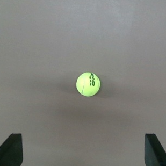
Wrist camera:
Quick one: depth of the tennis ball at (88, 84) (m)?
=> About 0.552 m
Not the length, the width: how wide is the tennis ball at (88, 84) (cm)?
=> About 6.7 cm
